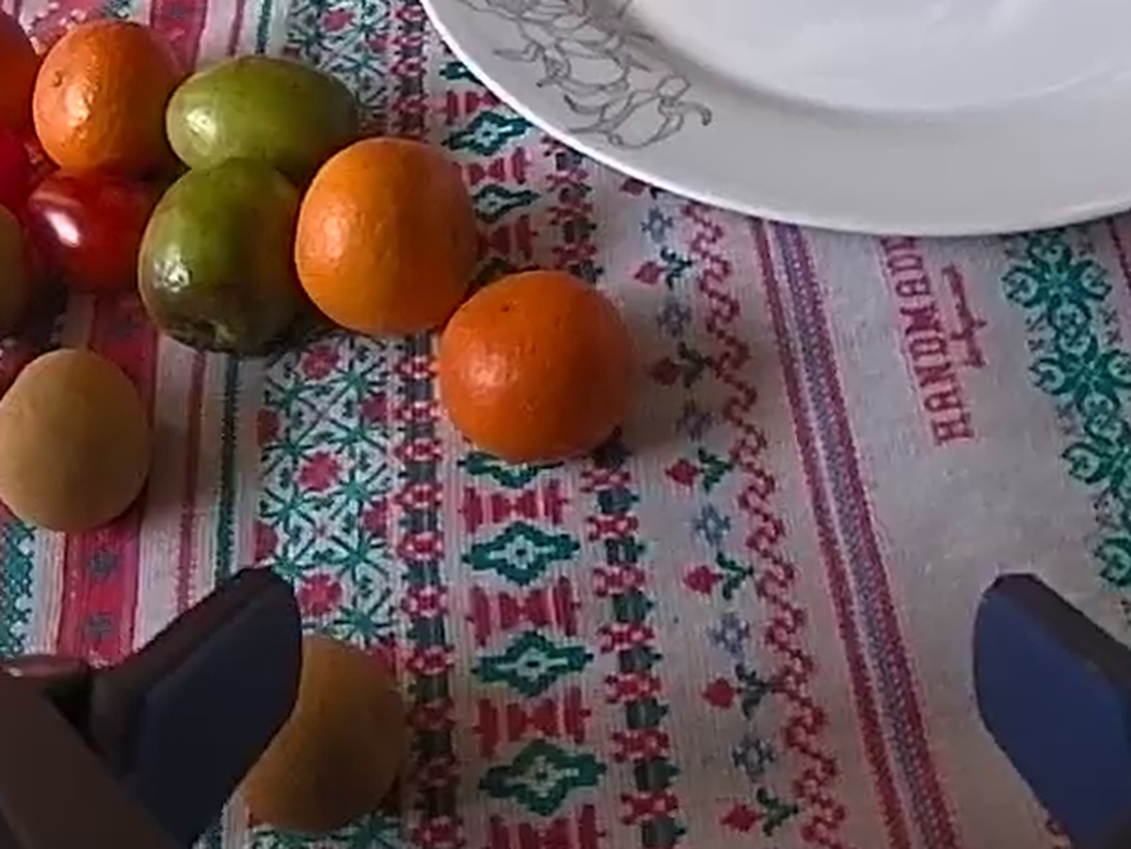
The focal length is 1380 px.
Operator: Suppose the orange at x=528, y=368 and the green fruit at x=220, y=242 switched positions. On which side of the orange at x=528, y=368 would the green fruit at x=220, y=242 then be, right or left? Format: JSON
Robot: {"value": "right"}
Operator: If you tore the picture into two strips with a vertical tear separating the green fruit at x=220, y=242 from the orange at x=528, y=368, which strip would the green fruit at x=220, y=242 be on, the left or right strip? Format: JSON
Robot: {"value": "left"}
